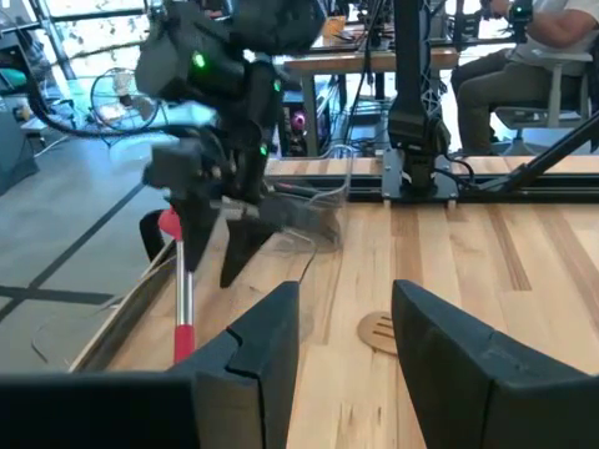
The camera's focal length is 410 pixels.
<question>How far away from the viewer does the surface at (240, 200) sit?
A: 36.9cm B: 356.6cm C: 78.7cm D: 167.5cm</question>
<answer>A</answer>
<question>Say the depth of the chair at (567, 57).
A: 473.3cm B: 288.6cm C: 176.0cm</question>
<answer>C</answer>
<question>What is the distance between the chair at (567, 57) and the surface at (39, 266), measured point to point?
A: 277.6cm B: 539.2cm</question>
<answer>A</answer>
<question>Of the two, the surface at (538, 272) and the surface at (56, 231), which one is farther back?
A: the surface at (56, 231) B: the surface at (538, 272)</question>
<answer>A</answer>
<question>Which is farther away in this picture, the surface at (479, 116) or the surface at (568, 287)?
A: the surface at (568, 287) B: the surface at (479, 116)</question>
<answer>B</answer>
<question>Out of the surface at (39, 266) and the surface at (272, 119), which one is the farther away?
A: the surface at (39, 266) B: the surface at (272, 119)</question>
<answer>A</answer>
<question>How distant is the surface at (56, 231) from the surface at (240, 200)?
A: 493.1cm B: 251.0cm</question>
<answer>B</answer>
